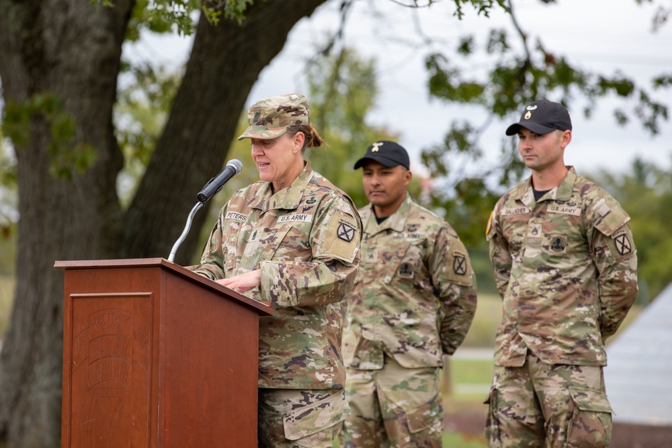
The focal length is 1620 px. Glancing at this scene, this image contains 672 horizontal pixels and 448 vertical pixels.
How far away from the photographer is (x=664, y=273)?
258 feet

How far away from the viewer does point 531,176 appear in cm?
1005

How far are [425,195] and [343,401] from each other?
12.5 meters

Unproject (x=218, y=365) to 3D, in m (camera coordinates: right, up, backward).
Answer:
(-0.46, -0.55, -6.32)

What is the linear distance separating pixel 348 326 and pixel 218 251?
3.76 m

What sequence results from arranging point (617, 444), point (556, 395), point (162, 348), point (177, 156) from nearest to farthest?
point (162, 348) < point (556, 395) < point (177, 156) < point (617, 444)

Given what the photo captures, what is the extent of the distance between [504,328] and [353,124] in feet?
67.5

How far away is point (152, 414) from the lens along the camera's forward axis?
5.73m

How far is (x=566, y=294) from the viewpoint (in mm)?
9391

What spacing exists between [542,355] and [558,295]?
0.37 metres

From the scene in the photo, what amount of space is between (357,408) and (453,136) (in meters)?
9.40

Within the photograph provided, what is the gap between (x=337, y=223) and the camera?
701 cm

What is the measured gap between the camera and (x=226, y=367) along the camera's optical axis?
6391 millimetres

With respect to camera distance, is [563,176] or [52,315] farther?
[52,315]

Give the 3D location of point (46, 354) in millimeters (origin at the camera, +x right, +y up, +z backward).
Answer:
(-2802, -1269, -15687)

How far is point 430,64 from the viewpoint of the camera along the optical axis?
20.6m

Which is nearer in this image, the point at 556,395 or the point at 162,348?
the point at 162,348

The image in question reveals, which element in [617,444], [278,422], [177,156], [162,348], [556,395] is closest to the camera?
[162,348]

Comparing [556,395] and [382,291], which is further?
[382,291]

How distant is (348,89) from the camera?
2347cm

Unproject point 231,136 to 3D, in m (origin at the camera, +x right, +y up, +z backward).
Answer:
(-1.01, 0.85, -15.69)

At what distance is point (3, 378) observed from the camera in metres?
16.1

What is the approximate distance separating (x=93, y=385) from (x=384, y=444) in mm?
5418
